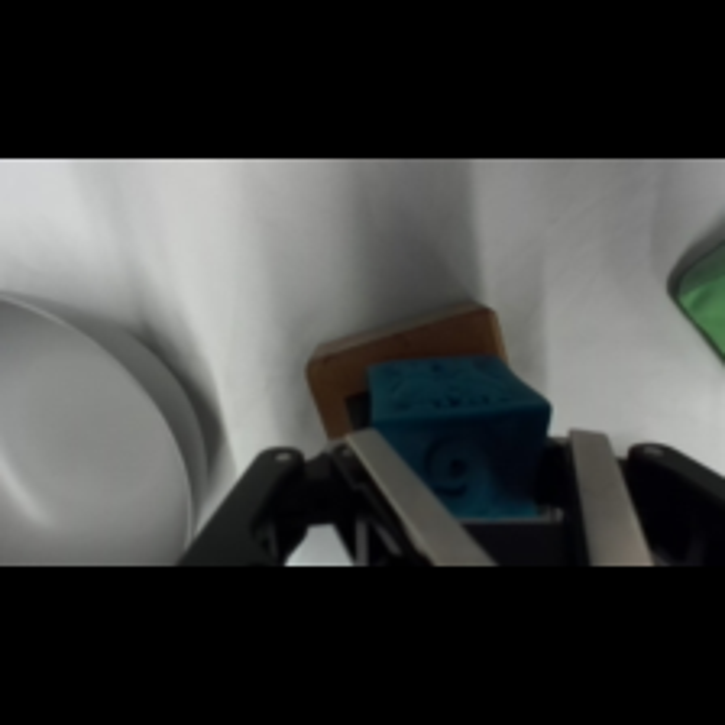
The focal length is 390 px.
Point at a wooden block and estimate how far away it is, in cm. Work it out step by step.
Position in the image: (334, 370)
Endpoints: (314, 399), (494, 311)
Size in the image = √((494 − 314)² + (399 − 311)²) = 200 px
Physical size ≈ 8.8 cm
Depth = focal length × physical size / size in the image = 390 × 8.8 / 200 = 17.2 cm
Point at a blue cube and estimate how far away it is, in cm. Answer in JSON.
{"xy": [477, 435], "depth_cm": 12.2}
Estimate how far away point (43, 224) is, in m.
0.200
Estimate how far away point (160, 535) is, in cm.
22.2
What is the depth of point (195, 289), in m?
0.206
